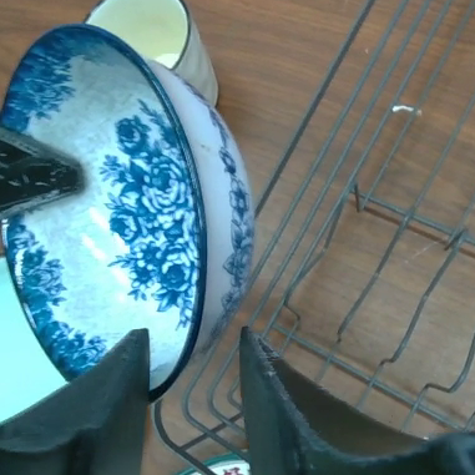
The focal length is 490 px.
Q: So, the small blue-white patterned bowl near (148,248) or the dish rack near (420,261), which would you say is closer to the gripper's fingertips?
A: the small blue-white patterned bowl
B: the dish rack
A: A
Q: in this photo, which way does the cream mug near (146,14) have to slide to end up at the dish rack near (420,261): right or left?
A: right
B: left
A: A
Q: Toward the cream mug near (146,14), does the small blue-white patterned bowl near (148,248) need to move up or down in the image?
A: down
B: up
A: B
